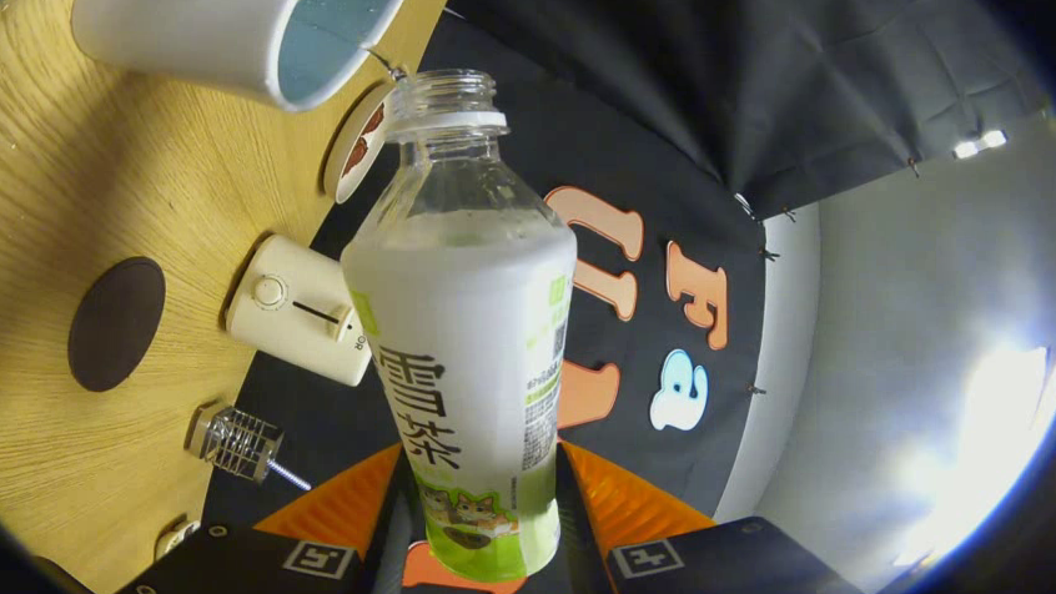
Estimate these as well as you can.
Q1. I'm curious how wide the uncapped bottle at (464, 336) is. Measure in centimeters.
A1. ~4.7 centimeters

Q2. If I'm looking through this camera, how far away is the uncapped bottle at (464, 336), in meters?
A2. ~0.080 meters

